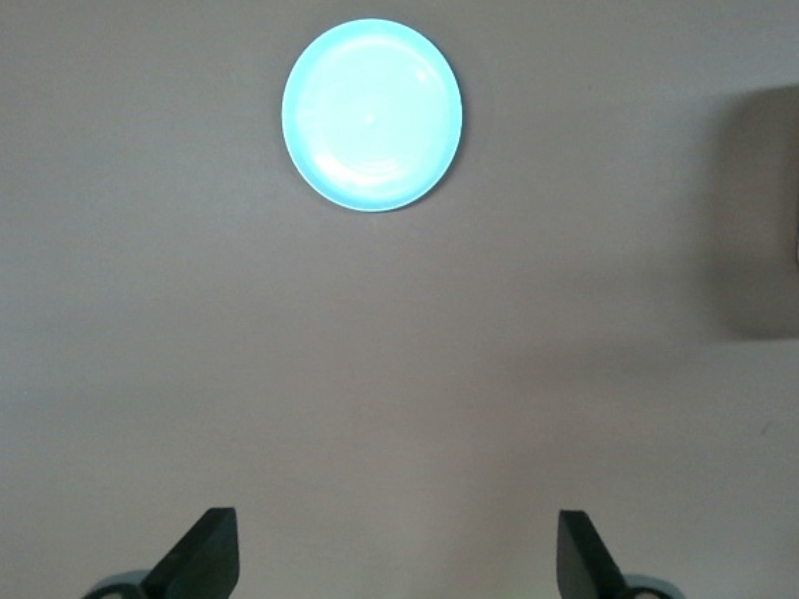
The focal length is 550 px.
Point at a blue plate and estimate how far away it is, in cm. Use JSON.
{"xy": [372, 115], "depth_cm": 56.0}
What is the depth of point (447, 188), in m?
0.576
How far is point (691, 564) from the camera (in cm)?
65.2
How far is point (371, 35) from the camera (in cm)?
54.0
